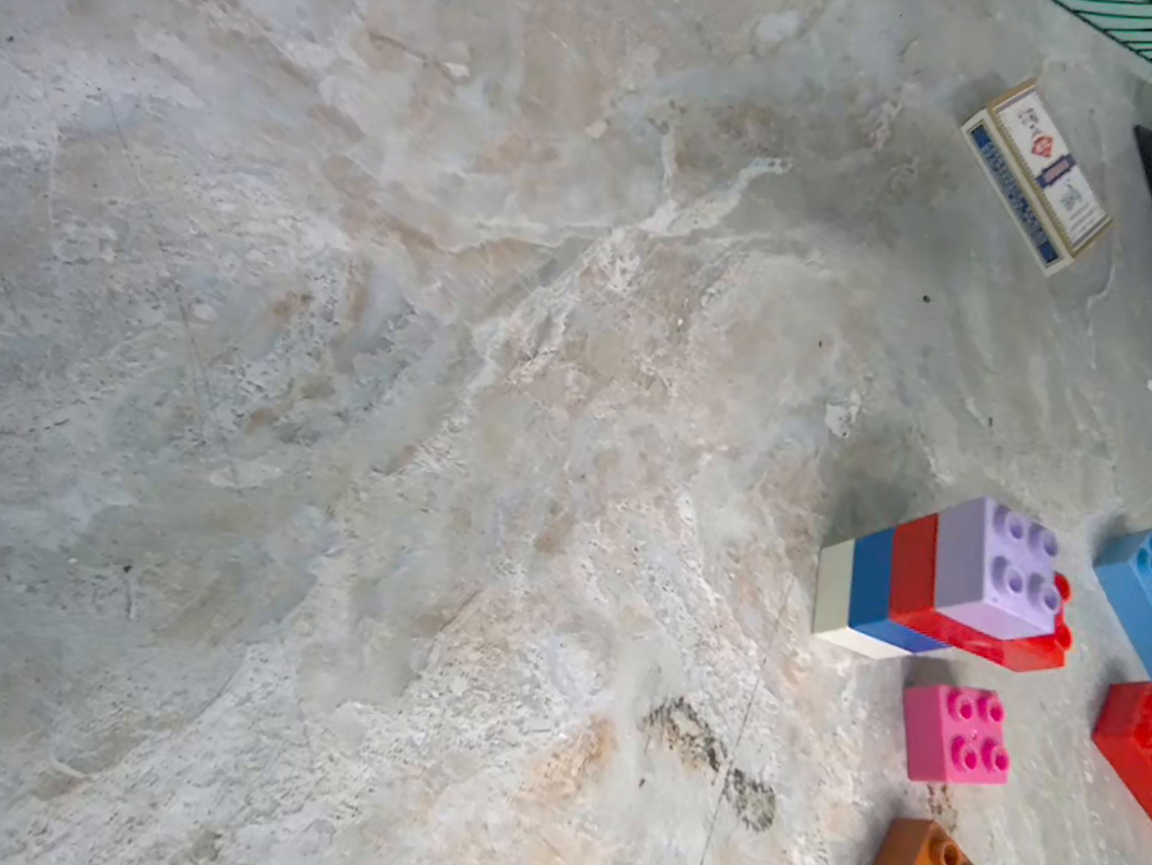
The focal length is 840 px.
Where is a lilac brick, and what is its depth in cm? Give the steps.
Pixel: (998, 553)
Endpoints: (998, 502), (998, 637)
Size in the image = 637 - 502 = 135 px
True size ~ 4.1 cm
Distance from the camera = focal length * true size / size in the image = 840 * 4.1 / 135 = 25.5 cm
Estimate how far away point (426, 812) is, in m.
0.227
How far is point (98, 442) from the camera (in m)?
0.213
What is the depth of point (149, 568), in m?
0.210
